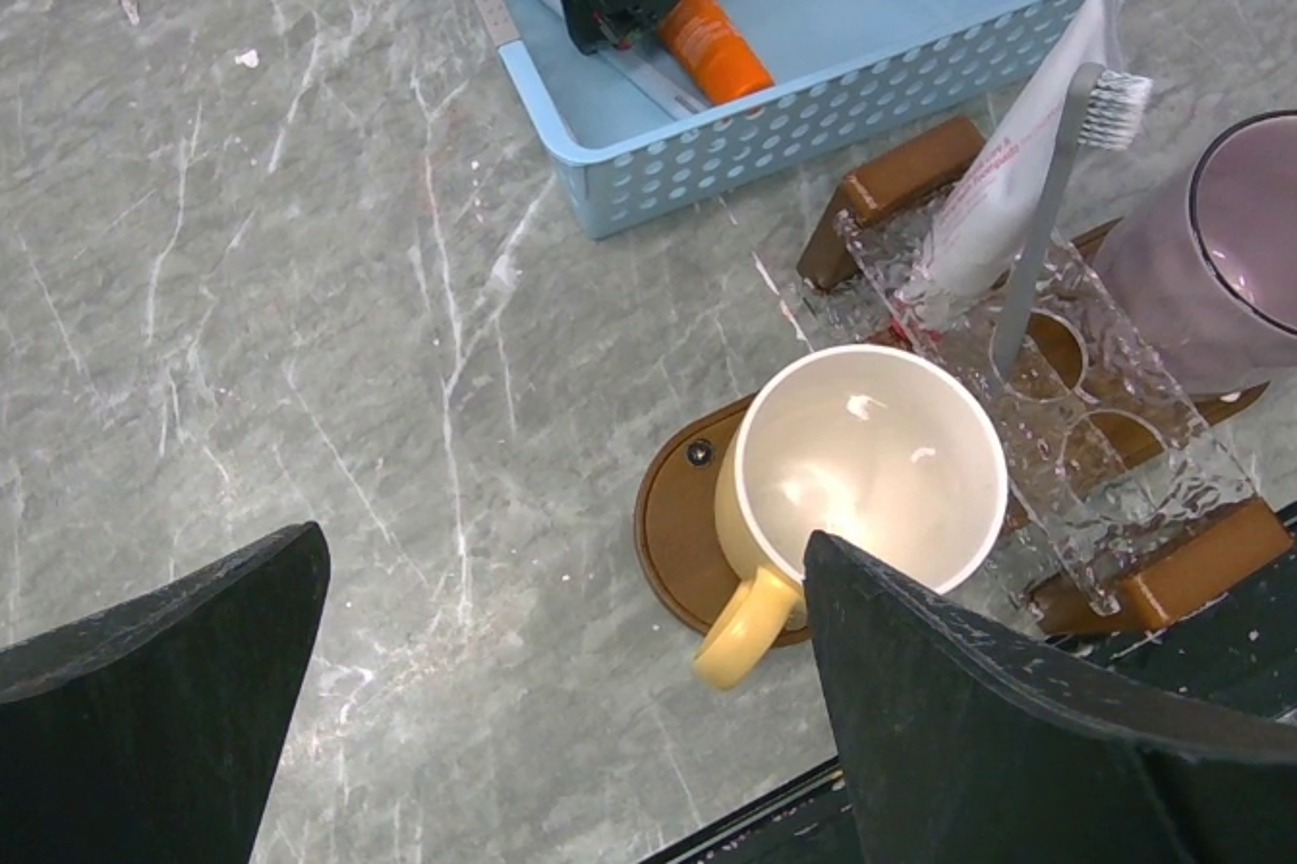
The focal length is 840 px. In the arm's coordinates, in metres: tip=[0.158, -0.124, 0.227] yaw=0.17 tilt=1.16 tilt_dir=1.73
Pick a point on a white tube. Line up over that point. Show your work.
White tube: at (1008, 174)
Where the gripper would land: (568, 629)
Offset right in the image: about 0.135 m
Offset up in the image: about 0.130 m
Image right, in the arm's axes = (cos(yaw), sin(yaw)) = (cos(0.17), sin(0.17)) = (0.986, 0.169)
Image up, in the arm's axes = (-sin(yaw), cos(yaw)) = (-0.169, 0.986)
Move = offset right * image right + offset up * image up = 0.135 * (0.986, 0.169) + 0.130 * (-0.169, 0.986) = (0.111, 0.151) m
Target = tip + move = (0.158, -0.124) + (0.111, 0.151) = (0.269, 0.027) m
Length of the move = sqrt(0.111^2 + 0.151^2) = 0.187 m
Lined up before moving (within 0.02 m)? 0.187 >= 0.02, so no
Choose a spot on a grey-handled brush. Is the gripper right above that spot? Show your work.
Grey-handled brush: at (1046, 232)
Where the gripper would land: (568, 629)
Offset right in the image: about 0.144 m
Offset up in the image: about 0.109 m
Image right, in the arm's axes = (cos(yaw), sin(yaw)) = (cos(0.17), sin(0.17)) = (0.986, 0.169)
Image up, in the arm's axes = (-sin(yaw), cos(yaw)) = (-0.169, 0.986)
Move = offset right * image right + offset up * image up = 0.144 * (0.986, 0.169) + 0.109 * (-0.169, 0.986) = (0.124, 0.132) m
Target = tip + move = (0.158, -0.124) + (0.124, 0.132) = (0.282, 0.008) m
Length of the move = sqrt(0.124^2 + 0.132^2) = 0.181 m
Lined up (within 0.02 m)? 0.181 >= 0.02, so no
